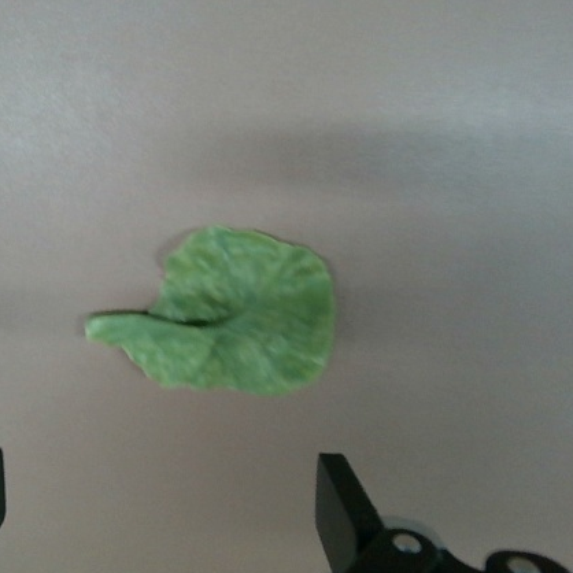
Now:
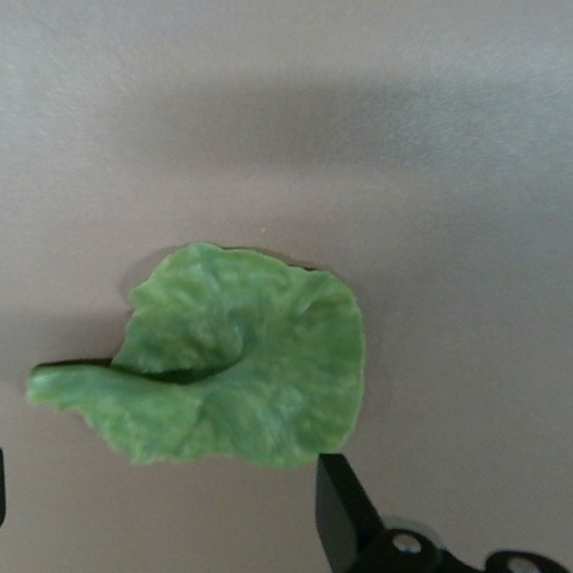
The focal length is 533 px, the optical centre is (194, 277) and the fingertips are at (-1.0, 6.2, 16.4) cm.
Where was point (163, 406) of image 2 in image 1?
[186, 344]
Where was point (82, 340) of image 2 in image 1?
[126, 295]
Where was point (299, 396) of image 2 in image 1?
[284, 342]
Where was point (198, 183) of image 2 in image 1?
[215, 182]
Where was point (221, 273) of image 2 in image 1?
[230, 247]
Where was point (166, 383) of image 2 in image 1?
[188, 326]
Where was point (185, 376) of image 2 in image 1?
[202, 323]
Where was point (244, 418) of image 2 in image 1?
[244, 357]
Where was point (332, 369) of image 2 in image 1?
[309, 321]
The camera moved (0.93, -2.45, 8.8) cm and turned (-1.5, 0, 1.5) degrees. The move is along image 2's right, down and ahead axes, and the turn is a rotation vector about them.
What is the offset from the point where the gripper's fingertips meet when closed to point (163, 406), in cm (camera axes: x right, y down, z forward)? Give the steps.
Match in image 1: (186, 344)
Lens distortion: small
Without the rotation = (186, 344) rotated by (1.5, 0, -1.5) degrees = (188, 330)
Disparity in y = 330 − 406 = -76 px
Pixels from centre = 330 − 277 = 53 px
Depth = (focal length × move down − pixels from centre × move ahead) / disparity = (533 × (-2.45) − 53 × 8.8) / (-76) = (-1305.85 − 466.4) / (-76) = -1772.25 / (-76) = 23.3 cm
Right of the camera = (x − centre x) × depth / focal length = (163 − 194) × 23.3 / 533 = -1.4 cm
Down from the camera = (y − centre y) × depth / focal length = (406 − 277) × 23.3 / 533 = 5.6 cm
From the fingertips = (right, down, depth) − fingertips = (-1.4, 5.6, 23.3) − (-1.0, 6.2, 16.4) = (-0.4, -0.6, 6.9) cm
Is that point where the fingertips would close? no
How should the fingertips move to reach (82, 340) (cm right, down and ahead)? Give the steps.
Match in image 1: (126, 295)
Lens distortion: small
Without the rotation = (126, 295) rotated by (1.5, 0, -1.5) degrees = (126, 283)
Disparity in y = 283 − 340 = -57 px
Pixels from centre = 283 − 277 = 6 px
Depth = (focal length × move down − pixels from centre × move ahead) / disparity = (533 × (-2.45) − 6 × 8.8) / (-57) = (-1305.85 − 52.8) / (-57) = -1358.65 / (-57) = 23.8 cm
Right of the camera = (x − centre x) × depth / focal length = (82 − 194) × 23.8 / 533 = -5.0 cm
Down from the camera = (y − centre y) × depth / focal length = (340 − 277) × 23.8 / 533 = 2.8 cm
From the fingertips = (right, down, depth) − fingertips = (-5.0, 2.8, 23.8) − (-1.0, 6.2, 16.4) = (-4.0, -3.4, 7.4) cm
Is that point where the fingertips would close? no
